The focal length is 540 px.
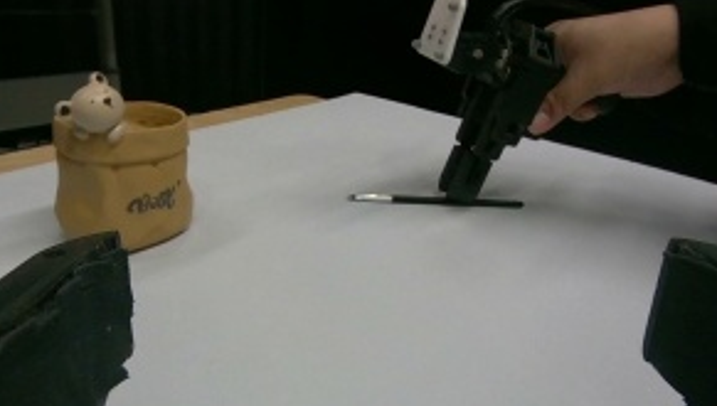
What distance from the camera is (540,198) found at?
0.487m

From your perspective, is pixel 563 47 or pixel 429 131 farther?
pixel 429 131

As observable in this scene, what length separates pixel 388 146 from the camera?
1.906ft

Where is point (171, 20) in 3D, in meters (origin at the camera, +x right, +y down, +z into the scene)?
(-0.802, -0.776, 2.300)

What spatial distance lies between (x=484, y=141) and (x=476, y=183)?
0.039m

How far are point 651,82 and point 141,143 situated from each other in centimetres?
35.6

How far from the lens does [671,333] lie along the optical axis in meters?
0.087

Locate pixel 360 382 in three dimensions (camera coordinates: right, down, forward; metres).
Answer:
(0.001, 0.085, 0.247)

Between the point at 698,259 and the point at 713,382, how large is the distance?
1.8 centimetres

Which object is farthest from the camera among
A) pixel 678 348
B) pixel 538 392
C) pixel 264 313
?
pixel 264 313

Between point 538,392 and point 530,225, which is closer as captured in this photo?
point 538,392

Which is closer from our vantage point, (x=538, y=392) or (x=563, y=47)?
(x=538, y=392)

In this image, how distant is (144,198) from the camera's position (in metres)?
0.317

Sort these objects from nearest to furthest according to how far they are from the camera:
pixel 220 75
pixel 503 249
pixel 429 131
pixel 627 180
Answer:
pixel 503 249 → pixel 627 180 → pixel 429 131 → pixel 220 75

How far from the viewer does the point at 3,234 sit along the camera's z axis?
0.332m

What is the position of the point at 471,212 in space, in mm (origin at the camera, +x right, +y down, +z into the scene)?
(92, 9, 441)

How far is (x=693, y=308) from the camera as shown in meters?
0.083

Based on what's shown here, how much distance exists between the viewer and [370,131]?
62.6cm

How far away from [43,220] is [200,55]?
2297 millimetres

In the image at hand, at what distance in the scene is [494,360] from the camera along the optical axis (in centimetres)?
27.2

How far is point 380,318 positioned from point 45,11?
1792mm

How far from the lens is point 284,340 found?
0.878 feet

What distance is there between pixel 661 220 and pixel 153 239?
1.350 feet
